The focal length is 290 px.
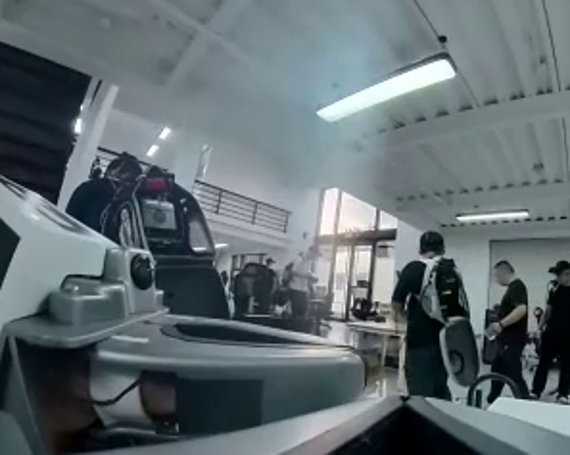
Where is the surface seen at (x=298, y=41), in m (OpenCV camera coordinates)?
(0.007, -1.319, 1.998)

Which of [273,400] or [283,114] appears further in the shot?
[283,114]

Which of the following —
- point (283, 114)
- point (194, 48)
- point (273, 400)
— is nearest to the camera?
point (273, 400)

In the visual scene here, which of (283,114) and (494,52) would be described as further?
(283,114)

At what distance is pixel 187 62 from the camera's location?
219.5 cm

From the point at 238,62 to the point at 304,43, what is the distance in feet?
1.961

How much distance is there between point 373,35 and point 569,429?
248.5 centimetres

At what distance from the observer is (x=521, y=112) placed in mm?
1650

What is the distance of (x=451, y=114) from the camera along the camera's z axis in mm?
2166

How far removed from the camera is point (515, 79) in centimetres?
155.6

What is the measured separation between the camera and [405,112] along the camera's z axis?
7.907 feet

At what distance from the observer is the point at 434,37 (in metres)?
1.573

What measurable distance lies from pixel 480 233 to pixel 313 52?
3492 mm

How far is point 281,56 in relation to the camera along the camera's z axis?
219.4 cm

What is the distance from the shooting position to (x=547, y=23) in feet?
3.498

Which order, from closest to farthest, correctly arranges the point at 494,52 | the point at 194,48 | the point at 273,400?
the point at 273,400, the point at 494,52, the point at 194,48

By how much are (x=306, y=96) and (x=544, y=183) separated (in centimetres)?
303.3

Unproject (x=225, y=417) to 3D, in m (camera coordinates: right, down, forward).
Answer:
(-0.022, 0.056, 0.083)

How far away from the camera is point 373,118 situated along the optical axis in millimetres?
2639

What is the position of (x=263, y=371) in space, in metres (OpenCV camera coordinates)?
(-0.009, 0.044, 0.089)

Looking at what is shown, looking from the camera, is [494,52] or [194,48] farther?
[194,48]

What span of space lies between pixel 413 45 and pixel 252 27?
1110 mm

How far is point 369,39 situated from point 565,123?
1.834 m
